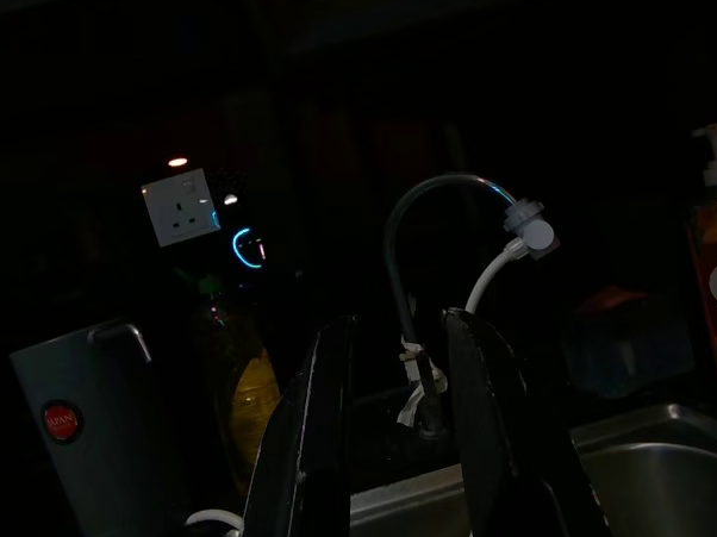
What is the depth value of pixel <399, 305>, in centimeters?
Depth: 54.3 cm.
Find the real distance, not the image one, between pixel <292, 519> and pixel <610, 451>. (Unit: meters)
Best guess: 0.533 m.
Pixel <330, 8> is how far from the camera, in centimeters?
It's about 55.1 cm away.
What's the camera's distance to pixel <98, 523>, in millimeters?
Maybe 481 mm.
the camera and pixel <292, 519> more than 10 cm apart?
No.
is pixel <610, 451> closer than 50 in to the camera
Yes.
